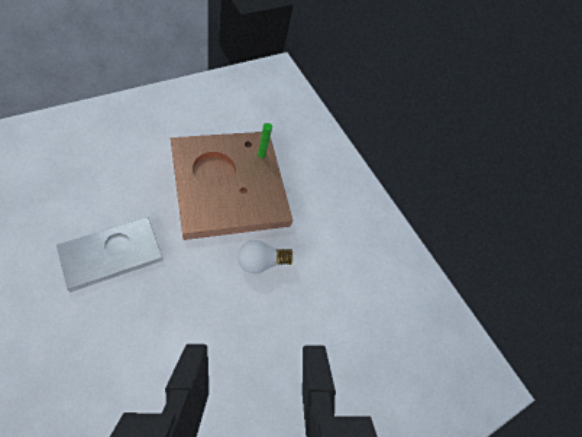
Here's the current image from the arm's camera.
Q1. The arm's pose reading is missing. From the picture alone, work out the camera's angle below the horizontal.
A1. About 59 degrees.

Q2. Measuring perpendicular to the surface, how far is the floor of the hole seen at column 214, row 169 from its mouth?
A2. About 0.9 cm.

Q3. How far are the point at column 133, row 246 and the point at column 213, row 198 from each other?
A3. About 9.3 cm.

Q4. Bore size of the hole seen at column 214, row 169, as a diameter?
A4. About 4.7 cm.

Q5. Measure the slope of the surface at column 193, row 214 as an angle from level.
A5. About 0 degrees.

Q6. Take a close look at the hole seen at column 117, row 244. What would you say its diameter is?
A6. About 2.4 cm.

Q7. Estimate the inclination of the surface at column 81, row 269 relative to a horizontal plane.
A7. About 0 degrees.

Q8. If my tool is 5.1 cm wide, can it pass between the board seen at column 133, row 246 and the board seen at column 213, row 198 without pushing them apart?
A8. No.

